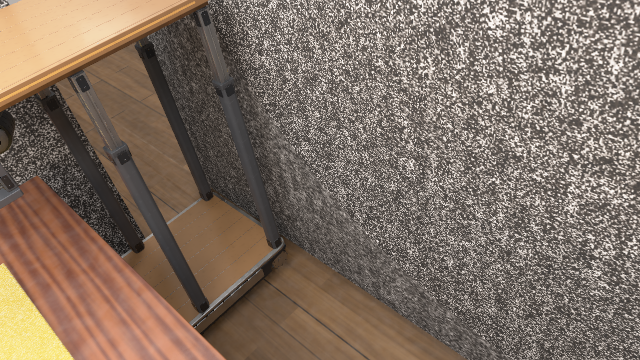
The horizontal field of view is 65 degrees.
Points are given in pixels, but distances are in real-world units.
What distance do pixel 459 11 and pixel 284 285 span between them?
1524 mm

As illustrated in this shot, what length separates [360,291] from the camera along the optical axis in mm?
2155

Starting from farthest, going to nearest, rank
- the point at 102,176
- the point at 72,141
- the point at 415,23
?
1. the point at 102,176
2. the point at 72,141
3. the point at 415,23

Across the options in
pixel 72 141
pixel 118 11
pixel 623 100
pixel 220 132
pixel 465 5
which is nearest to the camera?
pixel 623 100

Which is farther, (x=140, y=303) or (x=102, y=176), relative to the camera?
(x=102, y=176)

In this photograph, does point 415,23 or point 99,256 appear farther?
point 99,256

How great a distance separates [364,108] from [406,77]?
21.3 centimetres

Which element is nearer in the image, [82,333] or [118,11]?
[82,333]

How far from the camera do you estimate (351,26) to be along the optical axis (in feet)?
4.167

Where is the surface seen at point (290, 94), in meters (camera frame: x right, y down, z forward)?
(-0.097, -0.282, 1.658)

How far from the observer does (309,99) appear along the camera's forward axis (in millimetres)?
1596

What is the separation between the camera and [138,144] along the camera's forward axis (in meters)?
3.210

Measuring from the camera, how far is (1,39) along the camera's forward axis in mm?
1408

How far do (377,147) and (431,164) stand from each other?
7.52 inches

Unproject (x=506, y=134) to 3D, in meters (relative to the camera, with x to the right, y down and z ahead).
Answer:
(0.417, -0.102, 1.124)

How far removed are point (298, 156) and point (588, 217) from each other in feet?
3.386

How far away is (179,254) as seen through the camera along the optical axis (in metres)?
1.800

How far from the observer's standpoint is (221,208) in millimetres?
2454

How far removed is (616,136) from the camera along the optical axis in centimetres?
94.4

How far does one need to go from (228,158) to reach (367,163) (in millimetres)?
979

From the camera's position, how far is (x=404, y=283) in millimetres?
1865

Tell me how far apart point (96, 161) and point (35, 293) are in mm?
856

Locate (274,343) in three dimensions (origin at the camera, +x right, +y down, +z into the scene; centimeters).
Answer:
(-18.4, 66.1, 203.4)
